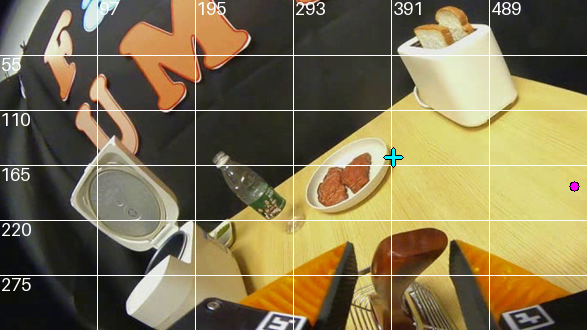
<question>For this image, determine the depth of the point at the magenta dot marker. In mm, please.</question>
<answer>~180 millimetres.</answer>
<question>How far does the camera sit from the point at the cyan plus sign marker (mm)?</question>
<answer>~501 millimetres.</answer>
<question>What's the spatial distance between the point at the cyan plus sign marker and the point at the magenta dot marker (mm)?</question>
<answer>~339 millimetres.</answer>
